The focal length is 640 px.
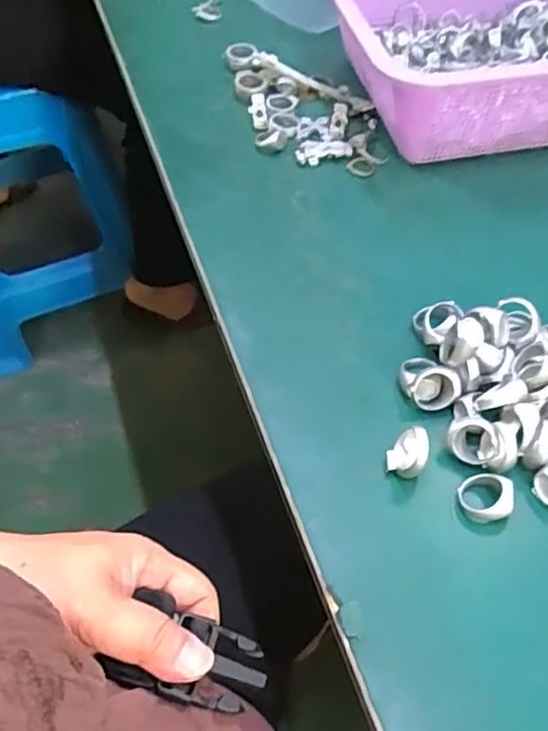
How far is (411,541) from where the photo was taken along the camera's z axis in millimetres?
305

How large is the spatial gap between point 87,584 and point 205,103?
40.1 centimetres

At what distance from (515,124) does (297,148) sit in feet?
0.521

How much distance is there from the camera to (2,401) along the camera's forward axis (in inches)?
50.08

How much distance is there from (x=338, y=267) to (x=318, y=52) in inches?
10.19

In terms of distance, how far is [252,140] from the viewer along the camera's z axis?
50.6 cm

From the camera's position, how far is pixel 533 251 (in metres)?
0.433

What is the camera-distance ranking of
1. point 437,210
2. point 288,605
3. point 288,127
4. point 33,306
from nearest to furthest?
point 437,210 → point 288,127 → point 288,605 → point 33,306

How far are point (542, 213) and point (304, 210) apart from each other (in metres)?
0.168

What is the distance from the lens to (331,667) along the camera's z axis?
2.683 ft

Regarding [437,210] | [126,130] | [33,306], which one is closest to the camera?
[437,210]

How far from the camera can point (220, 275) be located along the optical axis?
0.437 meters

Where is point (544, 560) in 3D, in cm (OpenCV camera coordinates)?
(13.4, 9.6, 29.5)

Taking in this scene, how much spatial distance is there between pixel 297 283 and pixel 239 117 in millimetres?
174

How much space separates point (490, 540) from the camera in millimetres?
303

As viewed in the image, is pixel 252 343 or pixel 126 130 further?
pixel 126 130

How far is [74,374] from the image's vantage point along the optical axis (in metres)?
1.292

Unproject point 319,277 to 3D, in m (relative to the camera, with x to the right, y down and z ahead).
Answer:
(0.031, -0.055, 0.427)

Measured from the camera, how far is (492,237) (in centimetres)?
44.2

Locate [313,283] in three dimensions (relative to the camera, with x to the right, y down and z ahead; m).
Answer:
(0.027, -0.051, 0.423)

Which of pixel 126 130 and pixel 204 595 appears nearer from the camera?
pixel 204 595

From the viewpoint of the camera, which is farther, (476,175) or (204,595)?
(476,175)

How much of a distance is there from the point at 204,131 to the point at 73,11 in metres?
0.540
